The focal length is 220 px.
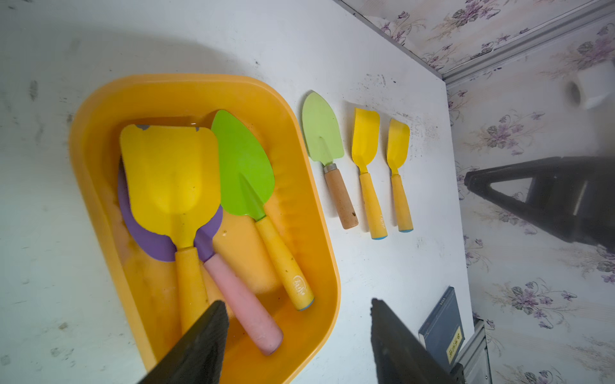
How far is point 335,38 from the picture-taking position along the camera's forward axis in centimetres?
37.2

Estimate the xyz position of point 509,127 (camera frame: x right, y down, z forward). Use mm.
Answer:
(603, -171, 630)

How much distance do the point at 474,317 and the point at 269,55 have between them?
0.906 meters

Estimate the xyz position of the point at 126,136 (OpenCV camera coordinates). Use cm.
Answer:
(-13.4, -3.8, 16.3)

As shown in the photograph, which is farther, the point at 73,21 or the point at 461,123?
the point at 461,123

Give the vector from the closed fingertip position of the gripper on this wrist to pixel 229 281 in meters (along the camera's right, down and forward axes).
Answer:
(-0.069, 0.030, 0.107)

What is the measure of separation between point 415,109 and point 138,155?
0.566 metres

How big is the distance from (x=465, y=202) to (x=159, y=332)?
841mm

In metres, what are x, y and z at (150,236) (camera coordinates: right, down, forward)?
(-0.127, 0.036, 0.179)

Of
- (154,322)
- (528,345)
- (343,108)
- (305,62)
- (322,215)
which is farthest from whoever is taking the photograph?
(528,345)

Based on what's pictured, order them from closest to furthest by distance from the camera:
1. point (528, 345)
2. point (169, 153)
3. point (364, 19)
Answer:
point (169, 153) → point (364, 19) → point (528, 345)

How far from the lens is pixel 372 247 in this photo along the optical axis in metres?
0.374

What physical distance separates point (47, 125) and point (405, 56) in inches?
24.77

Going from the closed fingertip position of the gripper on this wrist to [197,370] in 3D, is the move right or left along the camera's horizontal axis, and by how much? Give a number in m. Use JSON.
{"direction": "left", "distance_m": 0.035}

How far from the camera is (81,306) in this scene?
160 mm

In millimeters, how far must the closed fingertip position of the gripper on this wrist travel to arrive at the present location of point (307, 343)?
144

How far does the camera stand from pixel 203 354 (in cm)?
7.3

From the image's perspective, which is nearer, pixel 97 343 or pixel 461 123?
pixel 97 343

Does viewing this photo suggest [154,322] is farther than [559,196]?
No

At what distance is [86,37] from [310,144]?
23.4cm

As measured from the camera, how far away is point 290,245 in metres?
0.265

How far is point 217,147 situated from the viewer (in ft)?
0.658

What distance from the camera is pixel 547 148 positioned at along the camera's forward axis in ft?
1.886

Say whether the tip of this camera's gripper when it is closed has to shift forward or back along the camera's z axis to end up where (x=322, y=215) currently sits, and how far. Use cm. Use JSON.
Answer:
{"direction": "forward", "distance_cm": 12.8}

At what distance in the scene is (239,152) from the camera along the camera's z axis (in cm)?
23.1

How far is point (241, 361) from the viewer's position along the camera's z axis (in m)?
0.207

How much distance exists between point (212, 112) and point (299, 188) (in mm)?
113
